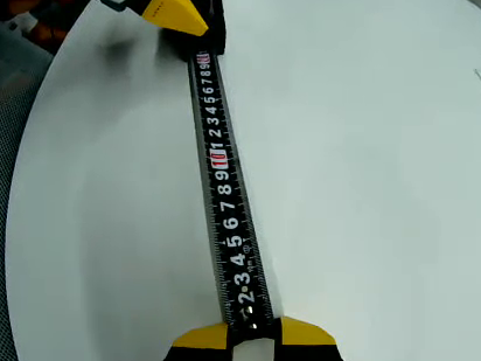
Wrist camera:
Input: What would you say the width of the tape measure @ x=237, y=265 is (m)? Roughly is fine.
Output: 0.02 meters.
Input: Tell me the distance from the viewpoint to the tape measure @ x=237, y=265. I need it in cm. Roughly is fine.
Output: 11 centimeters.
